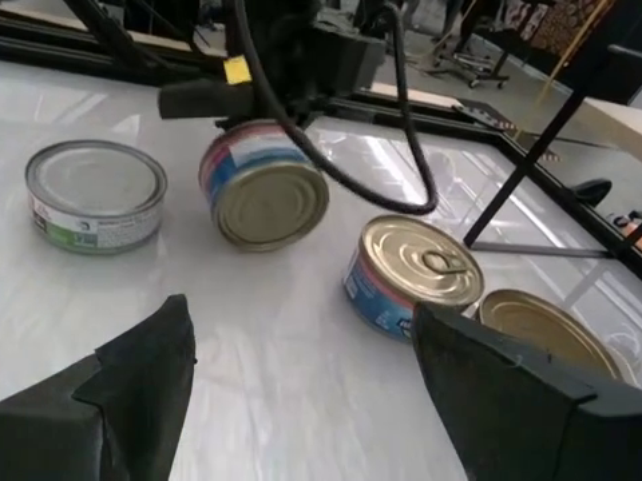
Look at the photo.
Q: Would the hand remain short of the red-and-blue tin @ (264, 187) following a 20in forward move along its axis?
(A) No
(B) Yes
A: A
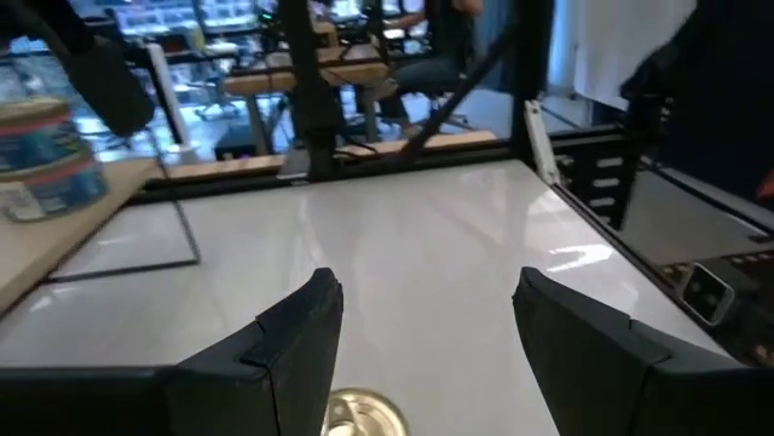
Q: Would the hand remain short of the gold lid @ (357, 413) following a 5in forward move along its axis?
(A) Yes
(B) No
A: B
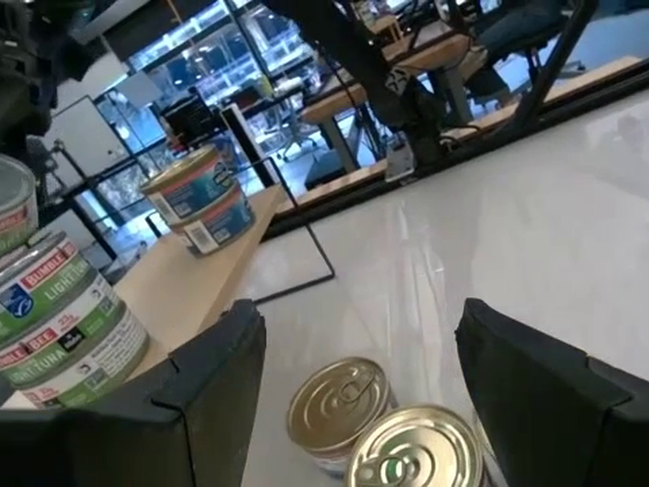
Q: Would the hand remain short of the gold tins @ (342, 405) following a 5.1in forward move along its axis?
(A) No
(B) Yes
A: B
